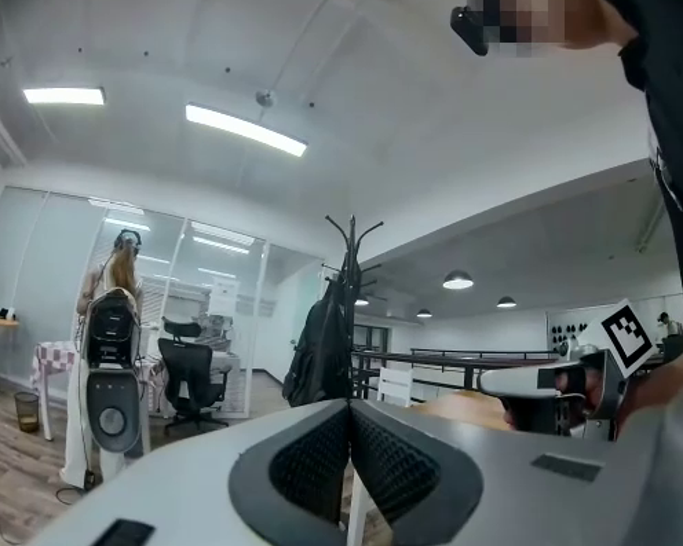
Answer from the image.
6 feet — is the spot at <230, 227> closer than that to the camera? (yes/no)
Answer: no
depth of the spot at <175, 274>
Measure in feet.
Answer: 6.7
Roughly how far is the spot at <281, 233> from the spot at <310, 292> in the actual scene (feet)?
Answer: 3.1
